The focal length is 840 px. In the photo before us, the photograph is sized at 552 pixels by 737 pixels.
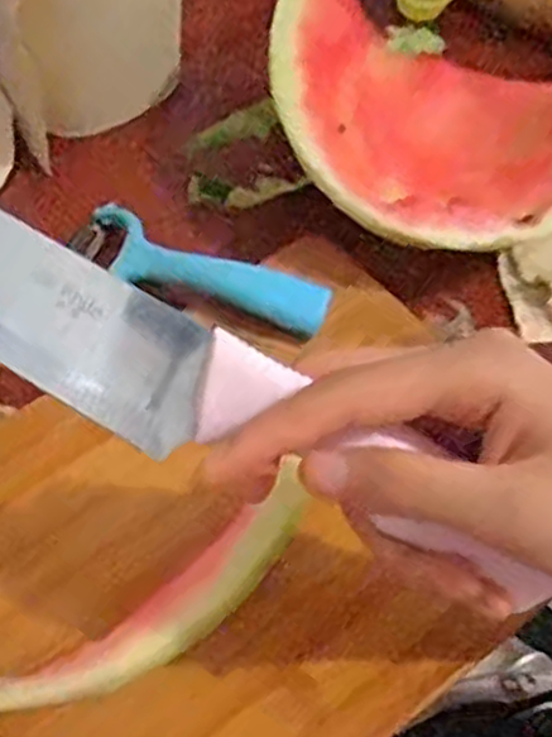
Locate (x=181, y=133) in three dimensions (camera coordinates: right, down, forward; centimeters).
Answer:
(-5.8, -13.7, 51.0)

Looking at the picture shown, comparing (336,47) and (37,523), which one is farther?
(336,47)

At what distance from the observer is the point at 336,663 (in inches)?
12.44

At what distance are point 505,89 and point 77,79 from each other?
22.5 cm

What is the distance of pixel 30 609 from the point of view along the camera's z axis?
32.3 cm

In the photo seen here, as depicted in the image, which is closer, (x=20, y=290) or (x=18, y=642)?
(x=20, y=290)

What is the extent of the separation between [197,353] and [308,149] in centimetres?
20.4

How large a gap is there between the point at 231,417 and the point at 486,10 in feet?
1.369

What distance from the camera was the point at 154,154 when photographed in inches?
19.74

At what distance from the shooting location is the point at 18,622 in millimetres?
320

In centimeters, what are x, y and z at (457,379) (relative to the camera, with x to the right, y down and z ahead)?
(4.7, 0.4, 23.3)

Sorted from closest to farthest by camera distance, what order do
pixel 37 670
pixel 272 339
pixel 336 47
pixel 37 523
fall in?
pixel 37 670
pixel 37 523
pixel 272 339
pixel 336 47

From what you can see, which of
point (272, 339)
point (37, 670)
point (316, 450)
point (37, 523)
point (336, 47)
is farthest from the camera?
point (336, 47)

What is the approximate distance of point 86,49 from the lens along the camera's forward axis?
1.459ft

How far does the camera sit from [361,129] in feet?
1.505

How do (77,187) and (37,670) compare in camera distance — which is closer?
(37,670)

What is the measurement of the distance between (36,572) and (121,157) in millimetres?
256

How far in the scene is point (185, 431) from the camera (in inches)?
9.56

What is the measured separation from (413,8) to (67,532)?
401 mm

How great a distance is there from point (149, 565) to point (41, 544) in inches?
1.99

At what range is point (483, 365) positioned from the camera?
234mm

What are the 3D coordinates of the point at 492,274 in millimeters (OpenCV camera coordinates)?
(107, -46, 455)

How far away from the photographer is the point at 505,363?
0.772ft
